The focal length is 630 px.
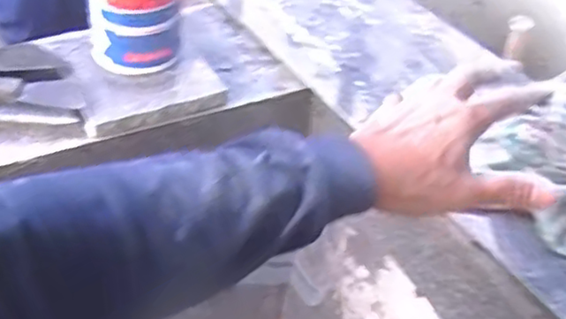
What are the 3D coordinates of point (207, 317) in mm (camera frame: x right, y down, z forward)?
(-131, 271, 1065)

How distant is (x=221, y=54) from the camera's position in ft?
2.560

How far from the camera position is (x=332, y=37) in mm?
779

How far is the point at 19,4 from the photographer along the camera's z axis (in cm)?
140.2

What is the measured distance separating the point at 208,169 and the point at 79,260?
9.3cm

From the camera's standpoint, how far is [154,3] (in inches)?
25.81

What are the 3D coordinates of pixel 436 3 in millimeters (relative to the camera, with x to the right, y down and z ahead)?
(241, -251, 1120)

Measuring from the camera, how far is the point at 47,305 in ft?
1.025

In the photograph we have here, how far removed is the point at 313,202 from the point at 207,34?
479 mm

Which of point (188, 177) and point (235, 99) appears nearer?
point (188, 177)

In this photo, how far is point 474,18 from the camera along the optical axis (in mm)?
1138

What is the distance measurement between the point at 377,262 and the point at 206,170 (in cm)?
51.7

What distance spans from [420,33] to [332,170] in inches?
18.39

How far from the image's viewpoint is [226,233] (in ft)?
1.198

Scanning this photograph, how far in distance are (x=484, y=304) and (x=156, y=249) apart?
14.00 inches

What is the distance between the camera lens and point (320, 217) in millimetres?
399

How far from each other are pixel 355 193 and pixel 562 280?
0.223 metres

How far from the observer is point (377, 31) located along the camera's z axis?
803mm

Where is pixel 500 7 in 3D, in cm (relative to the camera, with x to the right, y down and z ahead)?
(34.2, -24.1, 113.0)
